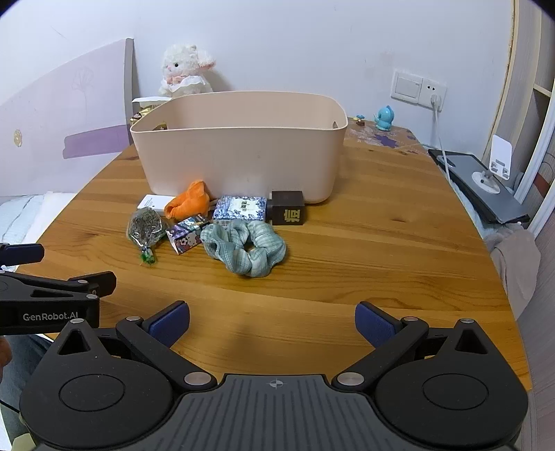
Could you work out the distance between the spot at pixel (336,329) and the spot at pixel (314,107) in cm? Round it. Tell me briefly. -> Around 36 cm.
Tell me how far into the scene the spot at pixel (336,329) sits, measured from the camera. In cm, please. Round it. Answer in a sentence. -> The camera is 22 cm from the spot at pixel (336,329).
which is nearer, the spot at pixel (311,418) or the spot at pixel (314,107)
Answer in a sentence. -> The spot at pixel (311,418) is closer to the camera.
Tell me how far into the scene the spot at pixel (266,225) sits, measured from the camera. In cm, please. Round it. Tell me briefly. -> 28 cm, roughly.
